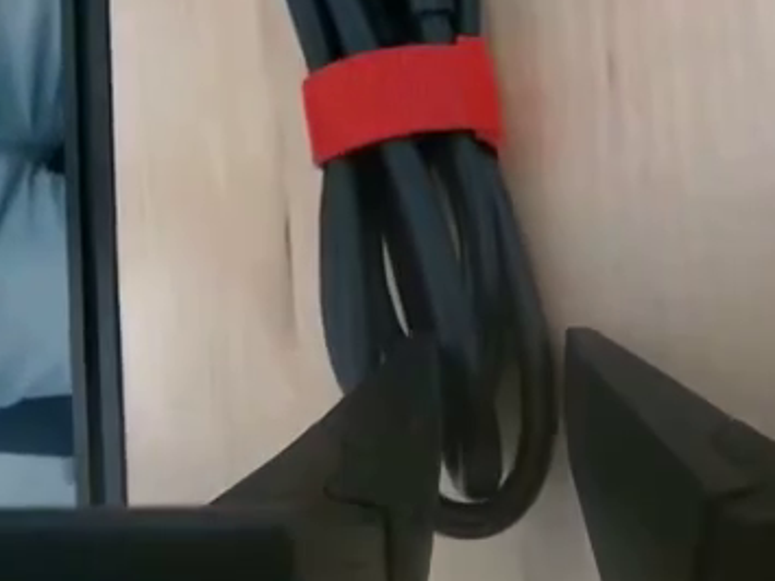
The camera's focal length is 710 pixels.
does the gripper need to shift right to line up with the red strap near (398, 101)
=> No.
